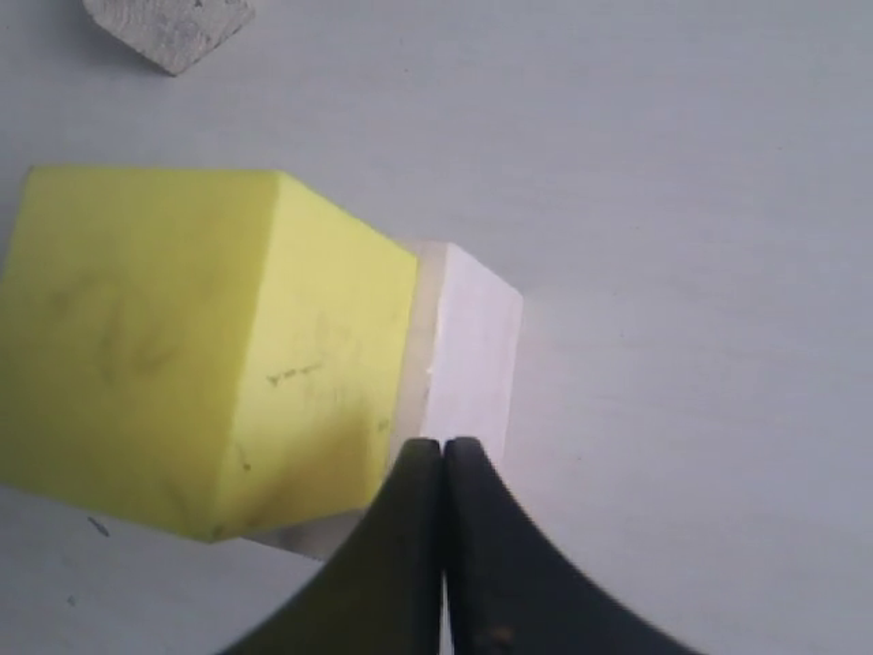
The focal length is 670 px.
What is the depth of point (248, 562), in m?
0.259
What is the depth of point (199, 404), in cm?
11.2
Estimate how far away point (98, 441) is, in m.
0.117
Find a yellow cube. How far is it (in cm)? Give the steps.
Position in the image: (205, 324)
Opposite edges: (168, 530), (225, 173)
Span in pixels = √((225 - 168)² + (530 - 173)²) = 362 px
Actual span ≈ 6.1 cm
Distance from the camera = focal length × actual span / span in pixels = 670 × 6.1 / 362 = 11.3 cm
